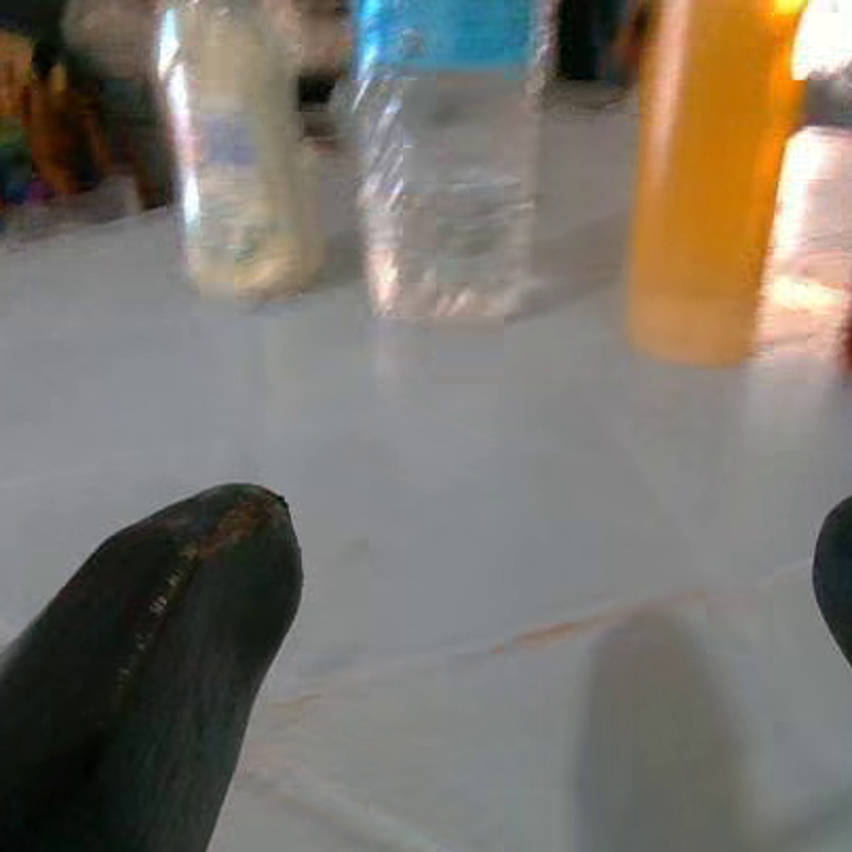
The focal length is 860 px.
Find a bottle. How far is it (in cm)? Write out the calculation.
Location: (450, 64)
Opposite edges: (361, 151), (534, 151)
Size in pixels = 534 - 361 = 173 px
Physical size ≈ 6.3 cm
Depth = focal length * physical size / size in pixels = 860 * 6.3 / 173 = 31.3 cm
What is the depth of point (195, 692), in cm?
7.4
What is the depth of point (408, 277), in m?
0.330
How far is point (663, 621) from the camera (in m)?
0.196
